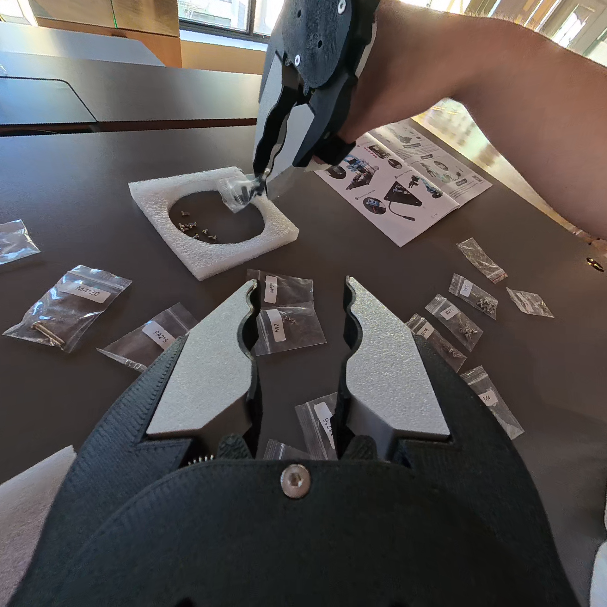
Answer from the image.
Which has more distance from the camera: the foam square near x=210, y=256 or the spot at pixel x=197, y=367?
the foam square near x=210, y=256

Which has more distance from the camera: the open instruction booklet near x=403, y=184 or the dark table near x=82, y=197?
the open instruction booklet

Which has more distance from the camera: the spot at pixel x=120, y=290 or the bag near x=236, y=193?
the bag near x=236, y=193

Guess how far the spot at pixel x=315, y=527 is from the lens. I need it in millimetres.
approximately 44 millimetres

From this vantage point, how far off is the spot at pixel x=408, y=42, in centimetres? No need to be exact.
approximately 17 centimetres

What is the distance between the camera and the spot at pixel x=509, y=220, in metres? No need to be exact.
approximately 0.48 metres

